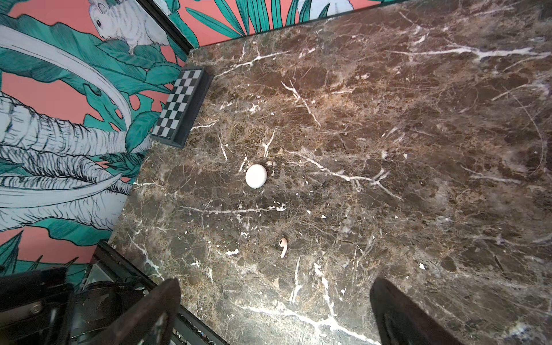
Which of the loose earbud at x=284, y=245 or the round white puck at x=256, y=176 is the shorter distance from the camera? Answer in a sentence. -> For the loose earbud at x=284, y=245 versus the round white puck at x=256, y=176, closer to the camera is the loose earbud.
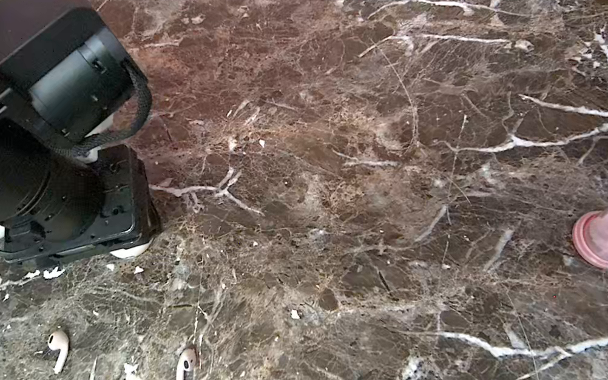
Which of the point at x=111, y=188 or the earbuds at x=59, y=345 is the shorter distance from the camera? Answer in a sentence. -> For the point at x=111, y=188 versus the earbuds at x=59, y=345, closer to the camera is the point at x=111, y=188.
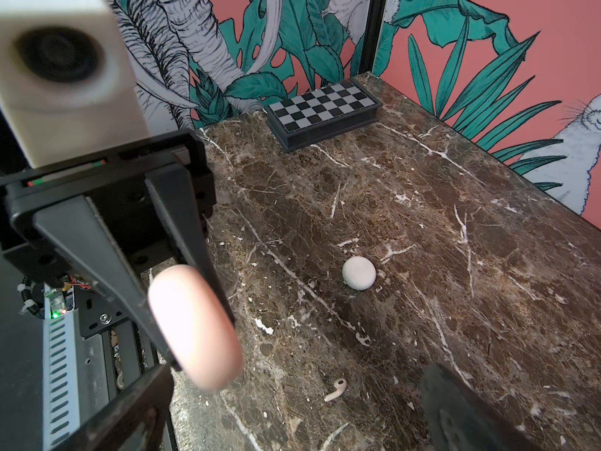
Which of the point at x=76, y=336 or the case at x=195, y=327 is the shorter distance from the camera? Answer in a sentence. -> For the point at x=76, y=336 versus the case at x=195, y=327, closer to the camera is the case at x=195, y=327.
